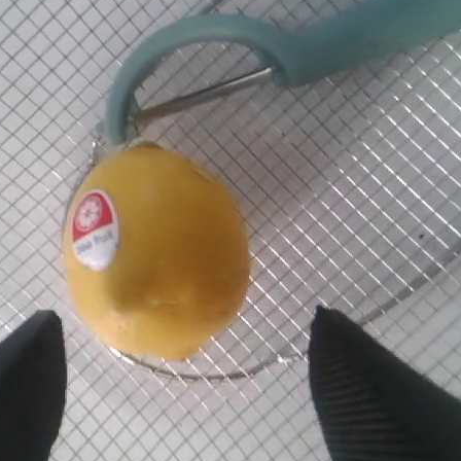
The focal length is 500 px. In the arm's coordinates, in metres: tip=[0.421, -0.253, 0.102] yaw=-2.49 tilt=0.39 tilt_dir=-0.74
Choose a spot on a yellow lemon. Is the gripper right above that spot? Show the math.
Yellow lemon: pixel (156, 251)
Where the gripper would land: (191, 330)
Error right in the picture ≈ -0.009 m
Error up in the picture ≈ 0.021 m
Picture right, in the arm's axes = (cos(yaw), sin(yaw)) = (cos(-2.49), sin(-2.49)) = (-0.795, -0.606)
Picture up, in the arm's axes = (-sin(yaw), cos(yaw)) = (0.606, -0.795)
Move = error right × picture right + error up × picture up = -0.009 × (-0.795, -0.606) + 0.021 × (0.606, -0.795) = (0.020, -0.011) m
New position = tip + move = (0.421, -0.253) + (0.020, -0.011) = (0.441, -0.264) m
Distance to move = √(0.020² + (-0.011)²) = 0.023 m
Lined up (within 0.02 m)? 0.023 ≥ 0.02, so no
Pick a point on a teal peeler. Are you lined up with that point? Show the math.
Teal peeler: pixel (337, 38)
Where the gripper would land: (191, 330)
Error right in the picture ≈ 0.046 m
Error up in the picture ≈ 0.090 m
Picture right, in the arm's axes = (cos(yaw), sin(yaw)) = (cos(-2.49), sin(-2.49)) = (-0.795, -0.606)
Picture up, in the arm's axes = (-sin(yaw), cos(yaw)) = (0.606, -0.795)
Move = error right × picture right + error up × picture up = 0.046 × (-0.795, -0.606) + 0.090 × (0.606, -0.795) = (0.018, -0.099) m
New position = tip + move = (0.421, -0.253) + (0.018, -0.099) = (0.439, -0.352) m
Distance to move = √(0.018² + (-0.099)²) = 0.101 m
Lined up (within 0.02 m)? 0.101 ≥ 0.02, so no
